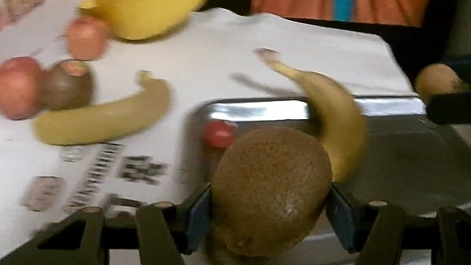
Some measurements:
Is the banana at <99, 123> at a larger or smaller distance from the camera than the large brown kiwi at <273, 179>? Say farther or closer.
farther
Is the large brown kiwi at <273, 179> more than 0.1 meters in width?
no
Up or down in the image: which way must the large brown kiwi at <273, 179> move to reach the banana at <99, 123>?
up
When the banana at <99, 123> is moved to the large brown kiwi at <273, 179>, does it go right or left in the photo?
right
